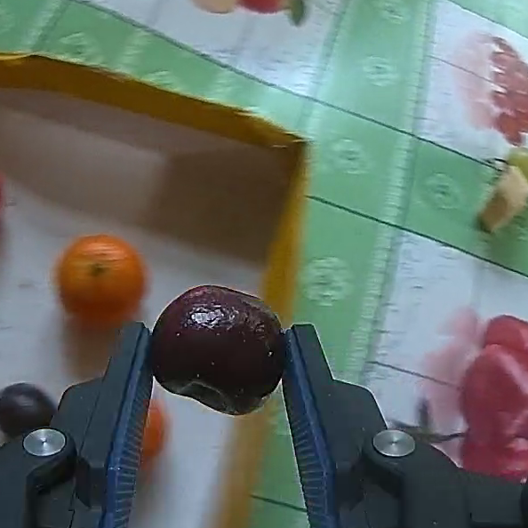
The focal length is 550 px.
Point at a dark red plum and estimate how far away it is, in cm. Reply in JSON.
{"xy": [218, 363], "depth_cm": 10.8}
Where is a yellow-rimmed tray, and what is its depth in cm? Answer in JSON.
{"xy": [282, 254], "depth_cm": 20.4}
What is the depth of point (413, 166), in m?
0.27
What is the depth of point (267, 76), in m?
0.29
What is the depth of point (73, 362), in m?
0.21
